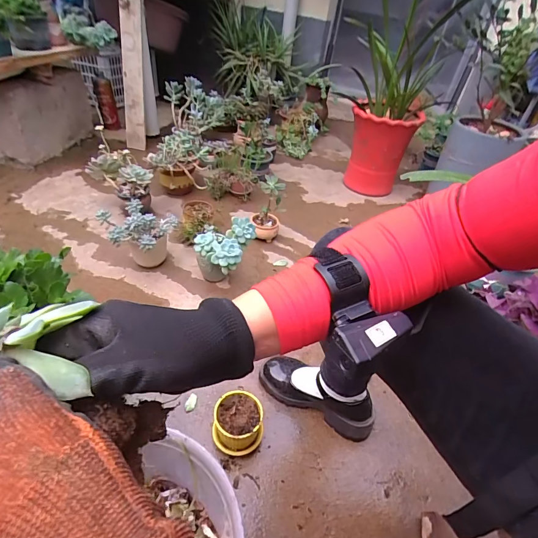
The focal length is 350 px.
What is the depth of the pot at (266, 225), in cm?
119.4
